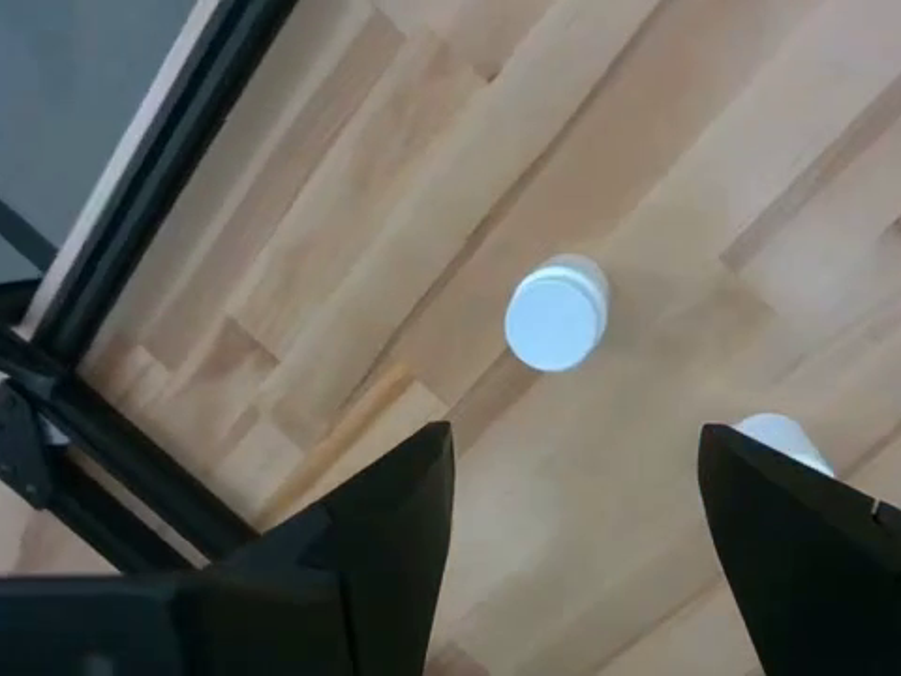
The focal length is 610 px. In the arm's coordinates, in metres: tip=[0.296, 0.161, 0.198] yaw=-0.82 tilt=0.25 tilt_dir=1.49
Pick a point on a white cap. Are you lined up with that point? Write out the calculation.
White cap: pixel (562, 293)
Where the gripper would land: (614, 314)
Offset right in the image ≈ -0.017 m
Offset up in the image ≈ 0.017 m
Image right, in the arm's axes = (cos(yaw), sin(yaw)) = (cos(-0.82), sin(-0.82)) = (0.682, -0.731)
Image up, in the arm's axes = (-sin(yaw), cos(yaw)) = (0.731, 0.682)
Move = offset right × image right + offset up × image up = -0.017 × (0.682, -0.731) + 0.017 × (0.731, 0.682) = (0.001, 0.024) m
Target = tip + move = (0.296, 0.161) + (0.001, 0.024) = (0.297, 0.185) m
Distance to move = √(0.001² + 0.024²) = 0.024 m
Lined up (within 0.02 m)? 0.024 ≥ 0.02, so no
